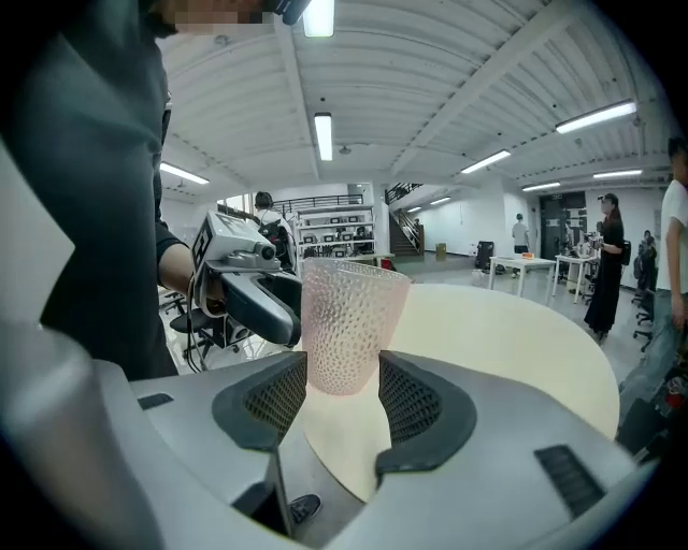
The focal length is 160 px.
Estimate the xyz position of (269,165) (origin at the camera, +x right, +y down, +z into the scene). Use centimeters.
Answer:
(-175.1, -260.9, 340.6)

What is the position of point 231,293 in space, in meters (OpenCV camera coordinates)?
(-0.094, 0.019, 0.124)

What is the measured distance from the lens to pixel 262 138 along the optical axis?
2.282 metres

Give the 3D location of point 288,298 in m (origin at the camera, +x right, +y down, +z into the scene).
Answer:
(-0.074, 0.038, 0.225)

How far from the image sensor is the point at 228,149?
2333 millimetres

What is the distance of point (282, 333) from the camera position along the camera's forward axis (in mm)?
107

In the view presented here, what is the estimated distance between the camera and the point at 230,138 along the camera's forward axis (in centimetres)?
201.6

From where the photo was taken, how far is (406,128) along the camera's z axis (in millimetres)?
2299

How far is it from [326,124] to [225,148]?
204.9 cm

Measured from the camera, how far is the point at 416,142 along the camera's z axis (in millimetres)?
2627

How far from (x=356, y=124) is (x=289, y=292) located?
329.6 cm

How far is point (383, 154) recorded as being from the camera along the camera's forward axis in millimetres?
3334

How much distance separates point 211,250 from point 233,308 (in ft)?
0.225

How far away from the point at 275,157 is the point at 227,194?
2.259 meters

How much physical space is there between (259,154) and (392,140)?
280.2cm

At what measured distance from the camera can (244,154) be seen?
2.652m

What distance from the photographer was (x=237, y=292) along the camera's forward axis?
122mm
